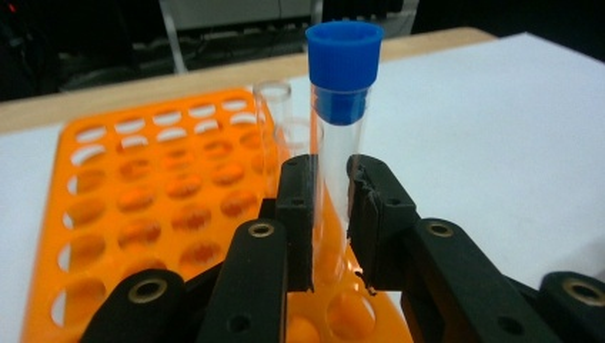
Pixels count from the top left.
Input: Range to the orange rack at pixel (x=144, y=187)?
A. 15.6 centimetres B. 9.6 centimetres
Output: A
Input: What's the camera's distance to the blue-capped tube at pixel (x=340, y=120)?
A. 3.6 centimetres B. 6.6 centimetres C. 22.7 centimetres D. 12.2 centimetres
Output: B
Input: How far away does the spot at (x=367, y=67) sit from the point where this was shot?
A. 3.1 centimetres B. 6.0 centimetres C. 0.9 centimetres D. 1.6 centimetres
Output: B
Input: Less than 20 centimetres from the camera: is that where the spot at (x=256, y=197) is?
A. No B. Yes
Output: B
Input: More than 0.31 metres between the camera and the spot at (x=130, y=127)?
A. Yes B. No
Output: B
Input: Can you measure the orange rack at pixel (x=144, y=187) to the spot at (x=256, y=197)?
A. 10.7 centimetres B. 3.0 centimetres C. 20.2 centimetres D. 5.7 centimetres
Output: D
